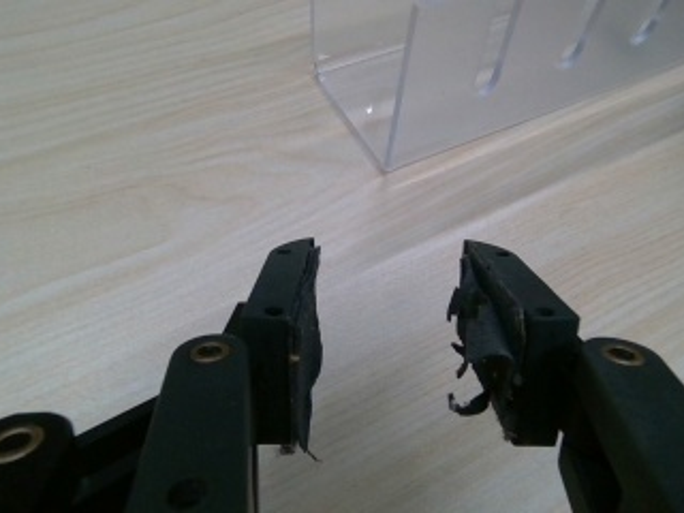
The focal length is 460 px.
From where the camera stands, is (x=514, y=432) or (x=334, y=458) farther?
(x=334, y=458)

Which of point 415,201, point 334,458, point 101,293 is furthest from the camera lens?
point 415,201

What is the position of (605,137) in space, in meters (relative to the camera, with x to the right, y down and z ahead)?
(0.115, -0.052, 0.198)

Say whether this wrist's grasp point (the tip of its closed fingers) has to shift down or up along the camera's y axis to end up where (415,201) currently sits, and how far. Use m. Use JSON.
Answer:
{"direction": "up", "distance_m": 0.027}

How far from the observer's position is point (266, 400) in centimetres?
7.8

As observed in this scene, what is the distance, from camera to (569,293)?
158mm

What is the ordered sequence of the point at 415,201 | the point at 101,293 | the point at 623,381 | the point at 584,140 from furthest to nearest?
the point at 584,140 → the point at 415,201 → the point at 101,293 → the point at 623,381

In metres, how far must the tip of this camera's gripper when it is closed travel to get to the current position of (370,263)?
0.05

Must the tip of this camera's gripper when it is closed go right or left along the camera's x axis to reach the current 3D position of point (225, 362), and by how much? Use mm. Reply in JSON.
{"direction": "left", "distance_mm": 30}

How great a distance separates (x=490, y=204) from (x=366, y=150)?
0.05 metres

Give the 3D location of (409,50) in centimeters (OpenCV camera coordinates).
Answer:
(2.0, -6.0, 13.4)

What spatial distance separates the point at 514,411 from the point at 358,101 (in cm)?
15.6

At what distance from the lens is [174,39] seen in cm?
22.0

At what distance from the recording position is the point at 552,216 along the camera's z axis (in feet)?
0.57

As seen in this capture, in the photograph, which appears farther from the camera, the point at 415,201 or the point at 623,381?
the point at 415,201

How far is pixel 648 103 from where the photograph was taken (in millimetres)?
210

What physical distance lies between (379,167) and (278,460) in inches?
4.42

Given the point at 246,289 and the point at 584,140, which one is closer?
the point at 246,289

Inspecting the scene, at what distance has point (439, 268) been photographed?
6.36 inches

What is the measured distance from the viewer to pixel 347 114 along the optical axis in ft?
0.65

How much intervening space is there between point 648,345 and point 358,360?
3.77 inches

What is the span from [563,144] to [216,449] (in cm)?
19.2

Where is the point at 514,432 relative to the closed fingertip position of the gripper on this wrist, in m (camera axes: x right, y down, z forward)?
(0.018, 0.024, -0.033)

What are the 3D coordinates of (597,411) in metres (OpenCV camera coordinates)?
(0.035, 0.021, 0.063)

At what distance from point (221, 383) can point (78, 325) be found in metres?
0.10

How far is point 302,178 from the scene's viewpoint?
18.0 cm

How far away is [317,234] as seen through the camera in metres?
0.17
